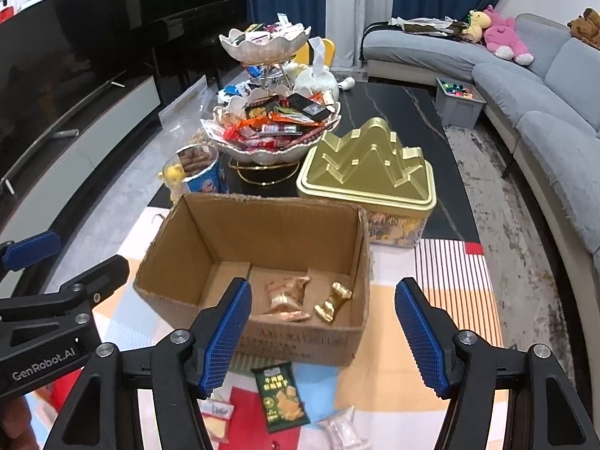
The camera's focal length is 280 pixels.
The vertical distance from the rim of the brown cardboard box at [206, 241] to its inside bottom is 141 mm.
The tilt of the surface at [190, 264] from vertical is 1 degree.
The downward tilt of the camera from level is 49 degrees.
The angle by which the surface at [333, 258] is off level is 88 degrees.
